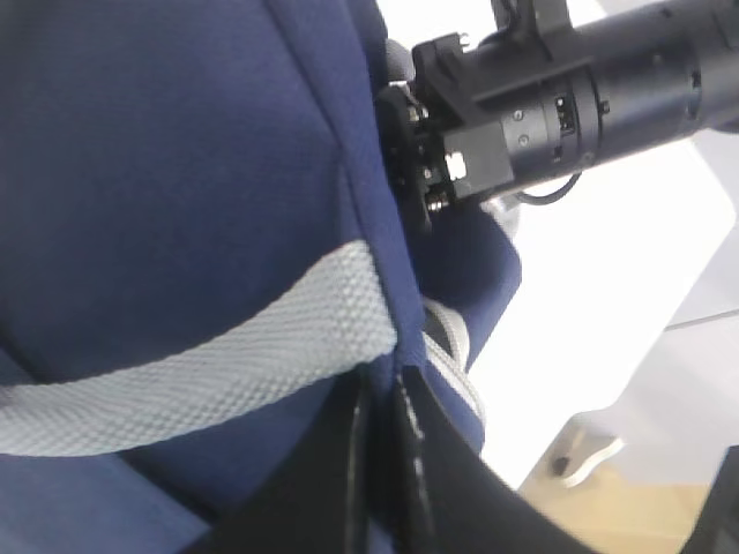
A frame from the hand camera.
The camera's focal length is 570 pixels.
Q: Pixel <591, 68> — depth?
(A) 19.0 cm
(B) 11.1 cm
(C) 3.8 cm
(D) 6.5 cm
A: A
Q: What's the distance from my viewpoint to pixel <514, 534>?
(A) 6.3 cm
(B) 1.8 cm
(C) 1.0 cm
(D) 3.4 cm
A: A
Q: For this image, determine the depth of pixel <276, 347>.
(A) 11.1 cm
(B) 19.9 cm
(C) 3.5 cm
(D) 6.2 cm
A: A
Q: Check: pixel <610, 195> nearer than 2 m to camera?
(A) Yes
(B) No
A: A
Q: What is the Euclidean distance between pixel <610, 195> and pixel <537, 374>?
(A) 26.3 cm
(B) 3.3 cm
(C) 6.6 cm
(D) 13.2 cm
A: A
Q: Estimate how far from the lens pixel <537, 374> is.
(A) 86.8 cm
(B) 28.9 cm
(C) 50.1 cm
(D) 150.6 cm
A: C
